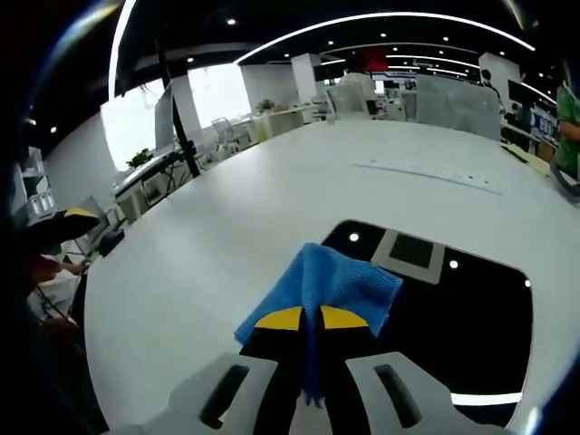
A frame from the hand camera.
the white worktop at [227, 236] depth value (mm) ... 237
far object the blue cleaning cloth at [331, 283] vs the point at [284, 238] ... point at [284, 238]
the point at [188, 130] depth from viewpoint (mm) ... 3556
